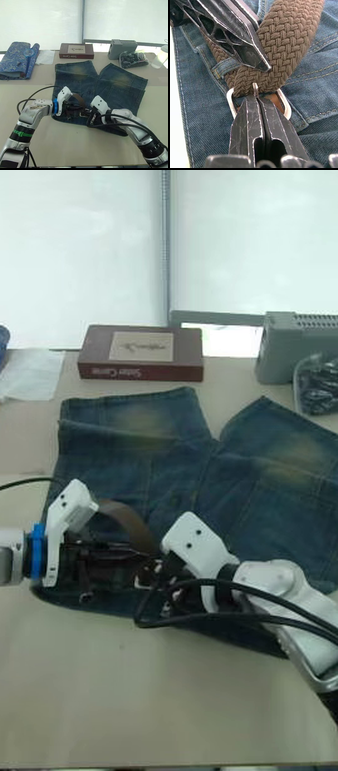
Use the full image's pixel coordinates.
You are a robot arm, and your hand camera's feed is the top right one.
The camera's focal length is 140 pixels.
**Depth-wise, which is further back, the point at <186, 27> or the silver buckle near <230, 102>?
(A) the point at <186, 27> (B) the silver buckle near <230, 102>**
A

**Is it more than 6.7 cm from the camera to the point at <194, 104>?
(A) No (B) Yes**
B

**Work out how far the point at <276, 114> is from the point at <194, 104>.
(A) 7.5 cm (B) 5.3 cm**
A

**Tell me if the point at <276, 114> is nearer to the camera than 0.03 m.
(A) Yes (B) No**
B

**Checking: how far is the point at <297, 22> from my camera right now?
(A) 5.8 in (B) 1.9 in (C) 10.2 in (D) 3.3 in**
D

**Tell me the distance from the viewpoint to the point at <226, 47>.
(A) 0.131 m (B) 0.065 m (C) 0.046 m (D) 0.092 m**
D

